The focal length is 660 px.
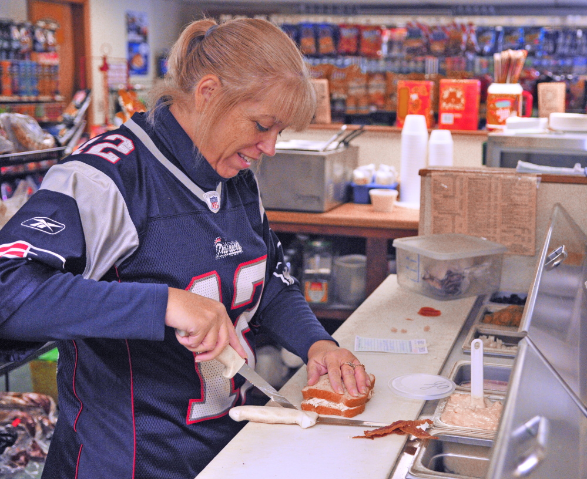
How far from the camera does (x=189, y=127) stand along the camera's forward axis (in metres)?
1.47

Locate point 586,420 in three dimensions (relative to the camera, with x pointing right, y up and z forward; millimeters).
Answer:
(553, -342, 1244)

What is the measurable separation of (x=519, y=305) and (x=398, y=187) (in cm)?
168

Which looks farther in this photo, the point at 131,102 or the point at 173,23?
the point at 173,23

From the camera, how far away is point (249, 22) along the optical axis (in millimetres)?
1437

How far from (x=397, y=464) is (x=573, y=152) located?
6.19ft

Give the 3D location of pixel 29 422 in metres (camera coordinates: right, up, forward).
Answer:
(-0.97, -0.67, 2.43)

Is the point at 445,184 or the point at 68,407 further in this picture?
the point at 445,184

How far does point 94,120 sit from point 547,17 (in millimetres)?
5376

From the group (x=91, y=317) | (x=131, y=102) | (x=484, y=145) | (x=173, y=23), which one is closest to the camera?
(x=91, y=317)

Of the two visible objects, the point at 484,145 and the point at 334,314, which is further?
the point at 334,314

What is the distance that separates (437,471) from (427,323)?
2.58 feet

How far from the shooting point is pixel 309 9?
28.7ft

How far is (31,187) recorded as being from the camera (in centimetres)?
360

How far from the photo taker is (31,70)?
609 centimetres

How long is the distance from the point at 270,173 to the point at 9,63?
11.4 feet

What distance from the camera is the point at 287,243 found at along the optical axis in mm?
3783

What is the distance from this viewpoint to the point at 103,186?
4.29 feet

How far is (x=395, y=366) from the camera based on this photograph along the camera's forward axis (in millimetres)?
1790

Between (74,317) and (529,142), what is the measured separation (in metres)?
2.15

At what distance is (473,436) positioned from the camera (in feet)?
4.45

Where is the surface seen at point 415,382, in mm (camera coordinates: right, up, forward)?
(303, -356, 1644)

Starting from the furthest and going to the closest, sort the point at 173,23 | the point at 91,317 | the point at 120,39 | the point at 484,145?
the point at 173,23 > the point at 120,39 > the point at 484,145 > the point at 91,317
